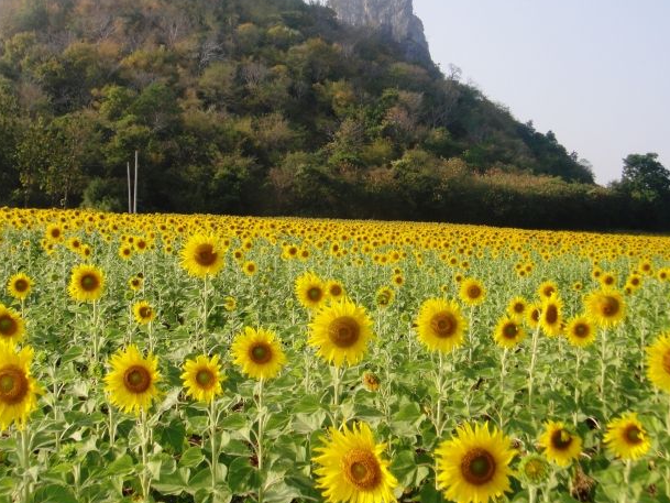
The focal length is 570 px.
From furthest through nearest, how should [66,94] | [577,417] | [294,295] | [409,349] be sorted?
[66,94] > [294,295] > [409,349] > [577,417]

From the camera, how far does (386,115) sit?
59.4 meters

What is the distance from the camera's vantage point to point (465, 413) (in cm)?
313

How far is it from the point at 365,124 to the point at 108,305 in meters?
53.4

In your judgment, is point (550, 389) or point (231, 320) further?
point (231, 320)

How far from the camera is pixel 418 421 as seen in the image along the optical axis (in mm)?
2977

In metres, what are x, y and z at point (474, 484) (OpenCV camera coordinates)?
(0.48, 0.80, 2.03)

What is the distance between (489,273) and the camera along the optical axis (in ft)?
34.9

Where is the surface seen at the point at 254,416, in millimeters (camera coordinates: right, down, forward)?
(-409, 836, 2926)

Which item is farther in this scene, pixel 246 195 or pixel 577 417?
pixel 246 195

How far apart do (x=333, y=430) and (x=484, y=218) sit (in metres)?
42.2

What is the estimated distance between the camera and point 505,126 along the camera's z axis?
75163 millimetres

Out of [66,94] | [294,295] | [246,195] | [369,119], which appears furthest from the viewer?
[369,119]

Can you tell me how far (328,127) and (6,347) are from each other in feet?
187

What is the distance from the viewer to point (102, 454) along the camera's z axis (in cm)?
275

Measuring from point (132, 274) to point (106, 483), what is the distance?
18.1 feet

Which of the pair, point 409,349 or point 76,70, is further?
point 76,70

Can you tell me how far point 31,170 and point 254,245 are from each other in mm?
25177

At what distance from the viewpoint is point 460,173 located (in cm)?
4479

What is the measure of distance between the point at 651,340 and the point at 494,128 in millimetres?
71234

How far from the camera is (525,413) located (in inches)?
127

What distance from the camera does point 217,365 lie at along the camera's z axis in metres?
2.71

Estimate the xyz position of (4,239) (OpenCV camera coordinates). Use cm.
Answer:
(-600, -22, 1019)
